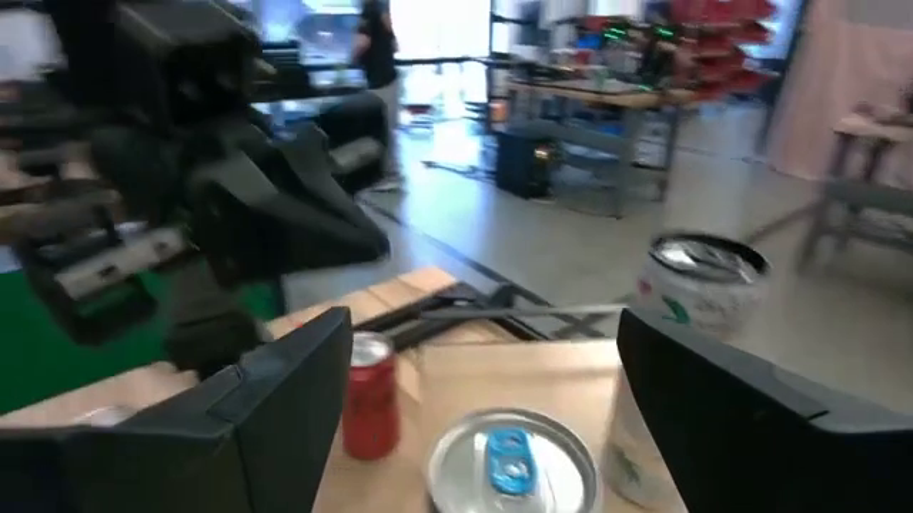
the white can seen at (702, 278) left-right relation to gripper:
right
the silver can seen at (511, 463) distance along gripper axis (centimeters):
2
fingertips → the red can seen at (373, 408) (centimeters):
36
wrist-cam gripper alignment to the silver can seen at (511, 463) (centimeters; positive means right and down):
1, 6
